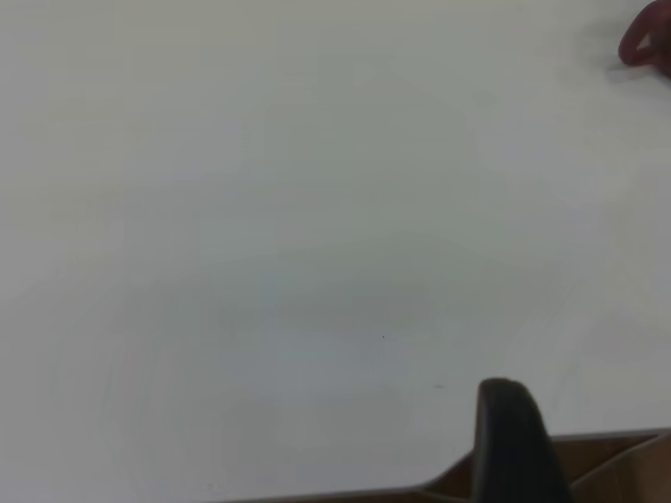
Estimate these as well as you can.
[request] Would you say the spot at column 659, row 259 lies more than 300mm from where the camera is? Reply YES or NO.
[reply] YES
[request] Would you say the spot at column 555, row 144 lies more than 700mm from where the camera is? Reply YES or NO.
[reply] NO
[request] Would you say the spot at column 638, row 272 lies more than 200mm from where the camera is? Reply YES or NO.
[reply] YES
[request] Would you say the spot at column 211, row 228 lies more than 700mm from where the camera is? Reply YES or NO.
[reply] NO
[request] Would you say the spot at column 61, row 155 lies more than 340mm from where the camera is? Reply YES or NO.
[reply] YES
